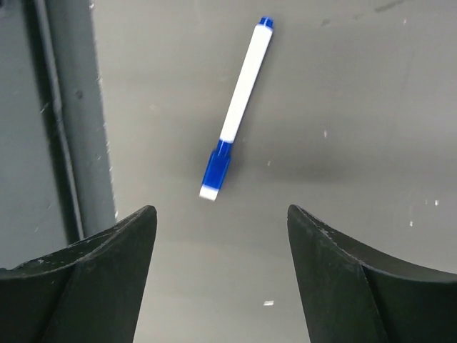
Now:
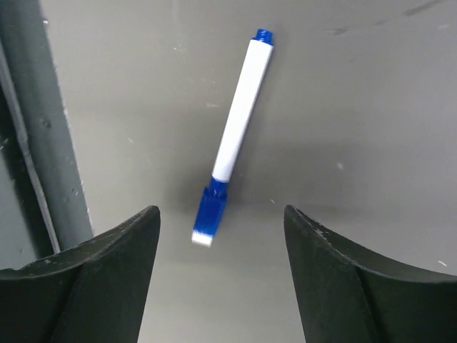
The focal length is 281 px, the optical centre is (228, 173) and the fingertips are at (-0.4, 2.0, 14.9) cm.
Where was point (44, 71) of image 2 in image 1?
[83, 48]
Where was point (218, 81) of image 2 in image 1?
[228, 59]
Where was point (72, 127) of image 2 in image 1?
[105, 94]
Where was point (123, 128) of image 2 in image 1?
[147, 96]
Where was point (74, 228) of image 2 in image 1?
[94, 189]
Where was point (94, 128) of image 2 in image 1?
[123, 96]
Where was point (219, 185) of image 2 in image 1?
[225, 145]
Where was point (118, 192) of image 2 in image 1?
[139, 153]
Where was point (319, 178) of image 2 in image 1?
[307, 143]
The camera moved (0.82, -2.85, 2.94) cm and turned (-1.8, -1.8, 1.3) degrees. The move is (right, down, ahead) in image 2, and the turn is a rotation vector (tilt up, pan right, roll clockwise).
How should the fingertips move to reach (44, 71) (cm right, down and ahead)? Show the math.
Same point in image 1: (83, 48)
Lens distortion: small
With the camera's turn undone = (83, 48) rotated by (1.8, 1.8, -1.3) degrees = (89, 43)
Disparity in x = 89 - 44 = 45 px
Pixels from centre = 89 - 228 = -139 px
Depth = (focal length · move right - pixels from centre · move ahead) / disparity = (281 · 0.82 - (-139) · 2.94) / 45 = (230.42 - (-408.66)) / 45 = 639.08 / 45 = 14.2 cm
Right of the camera ≈ -9.4 cm
Down from the camera ≈ -5.3 cm
Offset = (right, down, depth) - fingertips = (-9.4, -5.3, 14.2) - (-0.4, 2.0, 14.9) = (-9.0, -7.3, -0.7) cm
Between the fingers? no
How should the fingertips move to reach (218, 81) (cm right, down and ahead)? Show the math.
Same point in image 1: (228, 59)
Lens distortion: small
With the camera's turn undone = (228, 59) rotated by (1.8, 1.8, -1.3) degrees = (234, 48)
Disparity in y = 48 - 81 = -33 px
Pixels from centre = 48 - 173 = -125 px
Depth = (focal length · move down - pixels from centre · move ahead) / disparity = (281 · (-2.85) - (-125) · 2.94) / (-33) = (-800.85 - (-367.5)) / (-33) = -433.35 / (-33) = 13.1 cm
Right of the camera = (x - centre x) · depth / focal length = (218 - 228) · 13.1 / 281 = -0.5 cm
Down from the camera = (y - centre y) · depth / focal length = (81 - 173) · 13.1 / 281 = -4.3 cm
Offset = (right, down, depth) - fingertips = (-0.5, -4.3, 13.1) - (-0.4, 2.0, 14.9) = (-0.1, -6.3, -1.8) cm
Between the fingers? no
